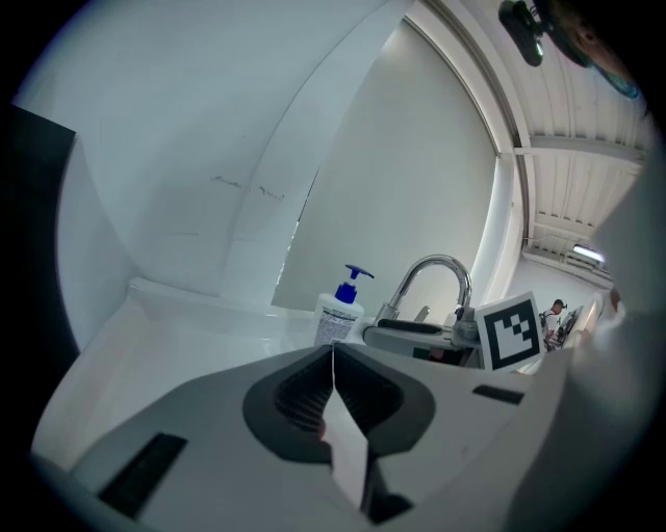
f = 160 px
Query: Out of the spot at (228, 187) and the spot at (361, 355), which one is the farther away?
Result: The spot at (228, 187).
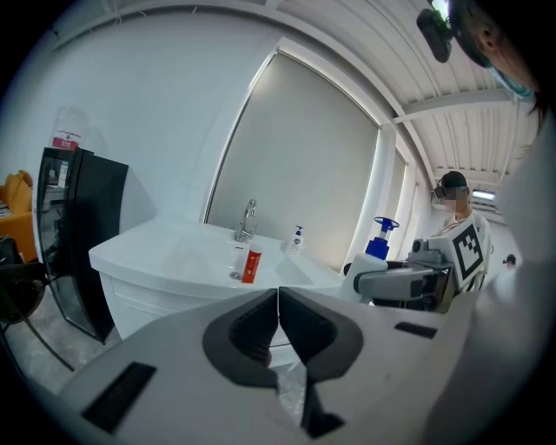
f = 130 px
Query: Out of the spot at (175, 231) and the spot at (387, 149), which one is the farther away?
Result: The spot at (387, 149).
